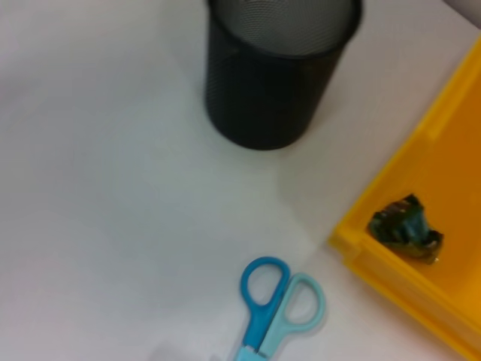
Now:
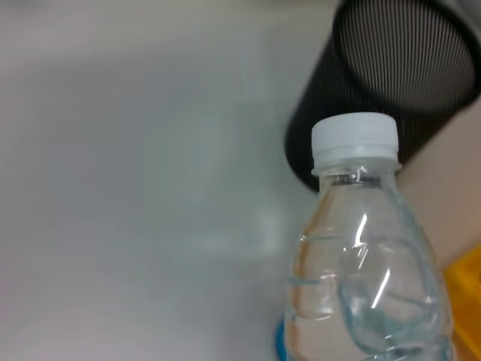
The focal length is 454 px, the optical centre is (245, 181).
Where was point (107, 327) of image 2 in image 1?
[83, 322]
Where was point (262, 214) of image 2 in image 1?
[206, 181]
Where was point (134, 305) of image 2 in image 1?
[103, 296]
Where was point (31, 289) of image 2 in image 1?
[3, 307]
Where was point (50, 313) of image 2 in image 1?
[27, 323]
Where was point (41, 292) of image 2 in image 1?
[13, 307]
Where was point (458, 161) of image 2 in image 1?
[383, 83]
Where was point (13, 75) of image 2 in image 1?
out of view
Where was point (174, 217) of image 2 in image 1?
[122, 206]
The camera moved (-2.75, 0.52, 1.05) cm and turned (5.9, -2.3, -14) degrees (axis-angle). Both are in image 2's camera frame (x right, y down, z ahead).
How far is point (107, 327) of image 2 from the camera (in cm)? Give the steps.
Same point in image 1: (83, 322)
Lens distortion: small
Without the rotation = (83, 322) rotated by (-5.9, 2.3, 14) degrees = (63, 329)
Disparity in x = 63 - 107 = -44 px
Pixels from centre = 63 - 245 = -182 px
Depth = (focal length · move right - pixels from centre · move ahead) / disparity = (454 · (-2.75) - (-182) · 1.05) / (-44) = (-1248.5 - (-191.1)) / (-44) = -1057.4 / (-44) = 24.0 cm
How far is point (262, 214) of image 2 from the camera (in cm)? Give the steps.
Same point in image 1: (206, 181)
Lens distortion: small
Without the rotation = (206, 181) rotated by (-5.9, 2.3, 14) degrees = (219, 220)
Disparity in x = 219 - 262 = -43 px
Pixels from centre = 219 - 245 = -26 px
Depth = (focal length · move right - pixels from centre · move ahead) / disparity = (454 · (-2.75) - (-26) · 1.05) / (-43) = (-1248.5 - (-27.3)) / (-43) = -1221.2 / (-43) = 28.4 cm
